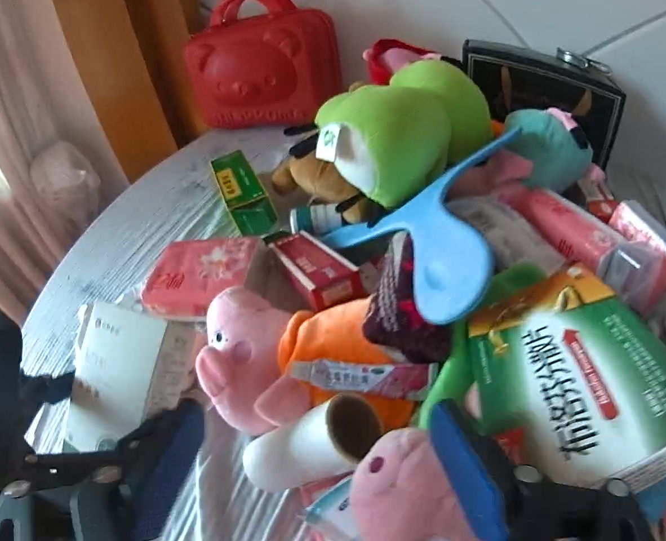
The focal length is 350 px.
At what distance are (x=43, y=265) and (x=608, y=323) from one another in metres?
1.643

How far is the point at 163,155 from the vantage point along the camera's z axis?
0.824m

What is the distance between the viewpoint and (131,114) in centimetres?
74.2

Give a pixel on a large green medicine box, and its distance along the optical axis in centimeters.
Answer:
[584, 369], 10.6 centimeters

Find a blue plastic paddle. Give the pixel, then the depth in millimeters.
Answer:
(443, 256), 196 millimeters

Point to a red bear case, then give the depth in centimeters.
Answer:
(263, 70), 53.8 centimeters

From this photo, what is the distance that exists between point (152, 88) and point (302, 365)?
2.564ft

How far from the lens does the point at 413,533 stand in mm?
98

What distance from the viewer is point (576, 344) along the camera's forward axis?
0.394ft

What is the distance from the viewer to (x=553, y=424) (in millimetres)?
96

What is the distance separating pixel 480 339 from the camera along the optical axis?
17.0 centimetres

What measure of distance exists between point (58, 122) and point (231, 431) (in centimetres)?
151.8

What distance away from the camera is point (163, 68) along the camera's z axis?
65.5 centimetres

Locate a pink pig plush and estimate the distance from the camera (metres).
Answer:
(415, 532), 0.098 metres

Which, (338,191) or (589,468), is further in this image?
(338,191)

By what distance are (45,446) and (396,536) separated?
38.8 centimetres

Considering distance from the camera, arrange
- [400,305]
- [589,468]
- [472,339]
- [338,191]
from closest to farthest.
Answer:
[589,468] → [472,339] → [400,305] → [338,191]

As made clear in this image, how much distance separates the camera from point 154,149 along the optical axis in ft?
2.678

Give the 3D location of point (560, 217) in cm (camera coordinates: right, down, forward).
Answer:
(20.9, -5.4, 26.8)

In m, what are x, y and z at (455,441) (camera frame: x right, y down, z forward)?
(0.037, 0.050, 0.089)

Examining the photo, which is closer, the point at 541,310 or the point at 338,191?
the point at 541,310

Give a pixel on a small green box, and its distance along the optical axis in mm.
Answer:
(243, 191), 412 mm

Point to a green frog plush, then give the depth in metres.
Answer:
(398, 132), 0.291 metres
